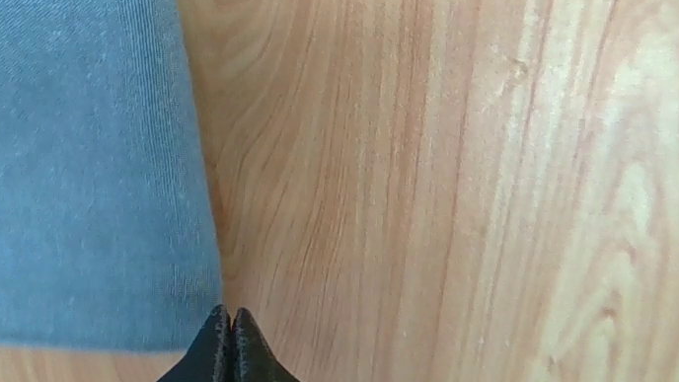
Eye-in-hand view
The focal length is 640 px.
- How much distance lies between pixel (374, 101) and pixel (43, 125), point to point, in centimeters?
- 7.9 cm.
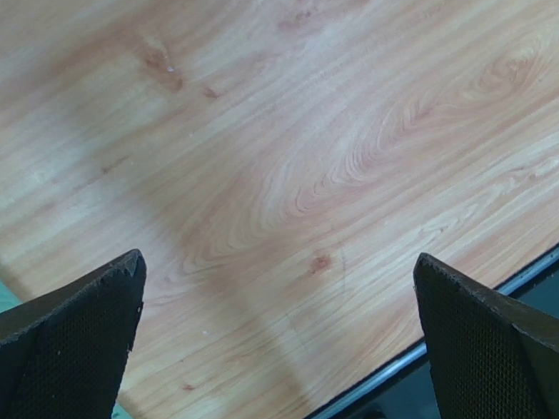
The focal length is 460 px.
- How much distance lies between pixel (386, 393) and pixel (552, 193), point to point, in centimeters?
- 21.7 cm.
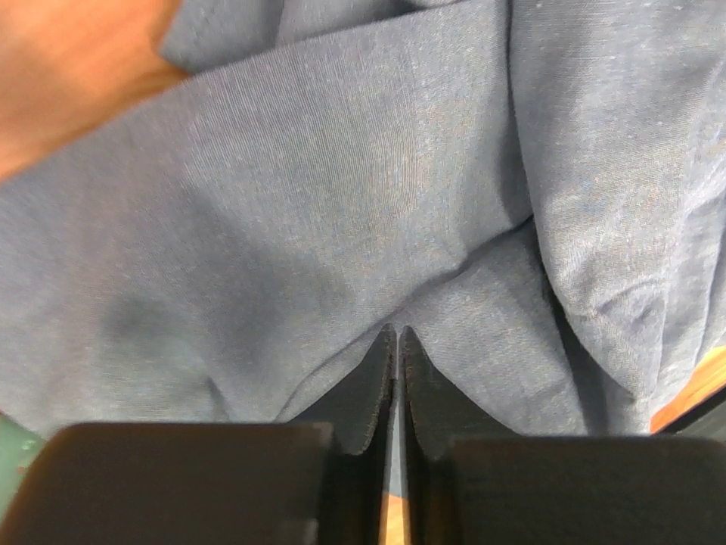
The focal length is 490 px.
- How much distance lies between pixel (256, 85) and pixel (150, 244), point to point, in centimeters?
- 6.2 cm.
